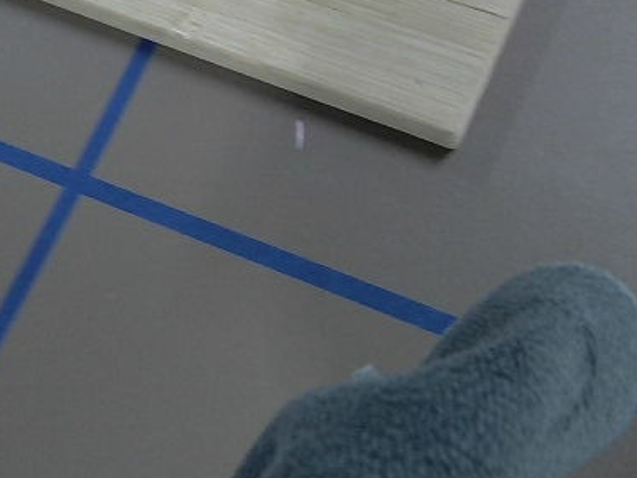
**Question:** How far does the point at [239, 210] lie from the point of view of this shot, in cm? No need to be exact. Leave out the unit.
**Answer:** 37

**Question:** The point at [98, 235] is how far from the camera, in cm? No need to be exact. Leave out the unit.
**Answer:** 37

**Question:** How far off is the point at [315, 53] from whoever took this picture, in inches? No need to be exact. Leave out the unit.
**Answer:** 15

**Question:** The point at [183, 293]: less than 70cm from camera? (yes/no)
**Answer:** Yes.

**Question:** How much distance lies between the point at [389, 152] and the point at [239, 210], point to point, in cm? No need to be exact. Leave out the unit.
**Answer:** 8

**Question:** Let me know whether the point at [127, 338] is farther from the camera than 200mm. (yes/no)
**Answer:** Yes.

